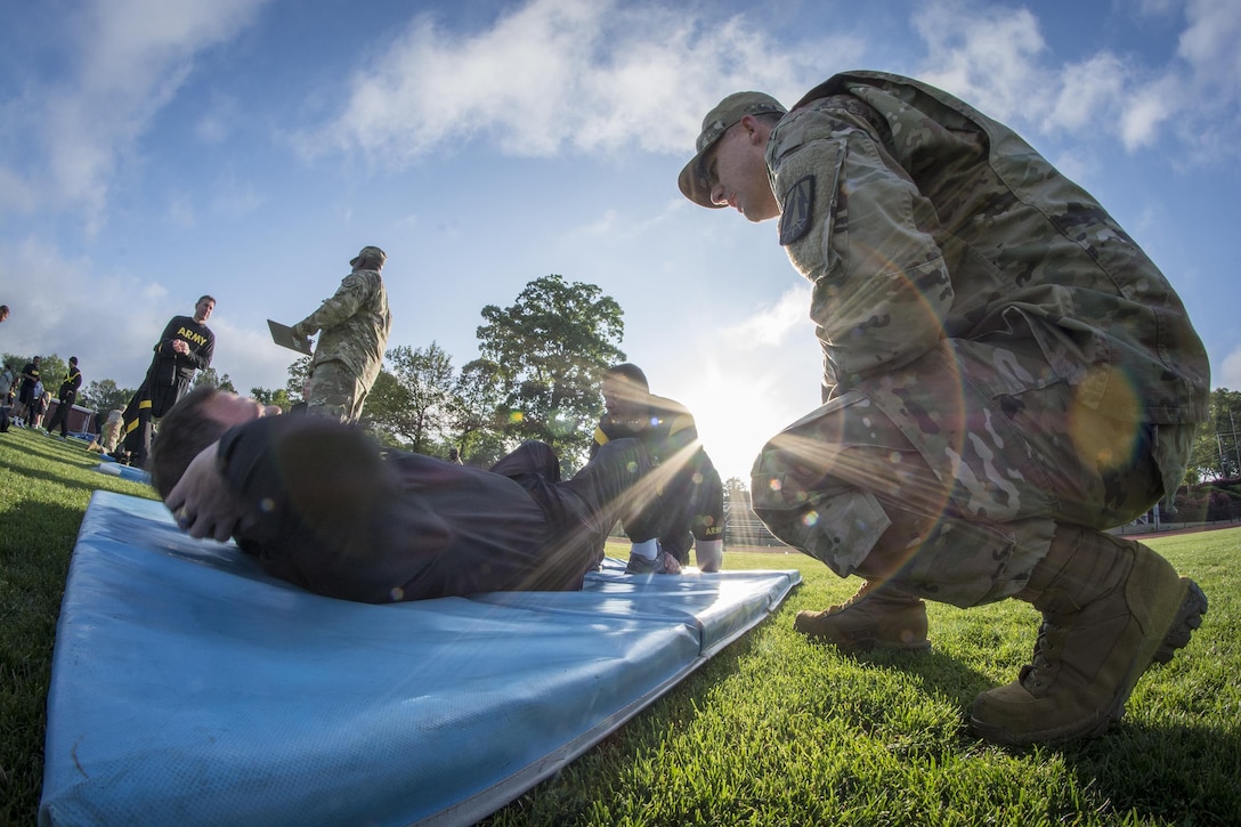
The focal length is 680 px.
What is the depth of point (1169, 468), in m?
0.84
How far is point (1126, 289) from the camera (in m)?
0.86
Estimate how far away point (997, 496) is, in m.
0.82
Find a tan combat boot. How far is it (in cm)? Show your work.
Pixel: (1091, 639)
Opposite edges: (1006, 743), (1156, 554)
Size in the image = sqrt((1156 - 1006)^2 + (743 - 554)^2) = 241 px
Actual size ≈ 29.6 cm
Distance from the camera = focal length * actual size / size in the image = 680 * 29.6 / 241 = 83.5 cm
